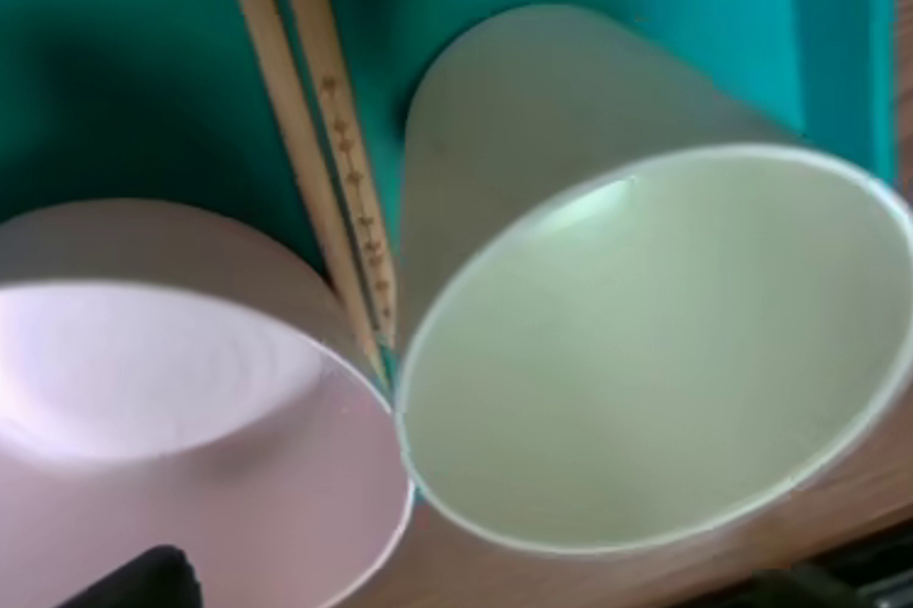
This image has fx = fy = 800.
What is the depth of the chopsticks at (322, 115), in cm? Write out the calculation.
Actual size: about 1.6 cm
Opposite edges: (280, 129), (354, 105)
Size in the image = sqrt((354 - 280)^2 + (129 - 105)^2) = 78 px
Distance = focal length * actual size / size in the image = 800 * 1.6 / 78 = 16.4 cm
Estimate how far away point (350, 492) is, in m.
0.198
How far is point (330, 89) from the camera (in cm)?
16.2
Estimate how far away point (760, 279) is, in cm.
13.8
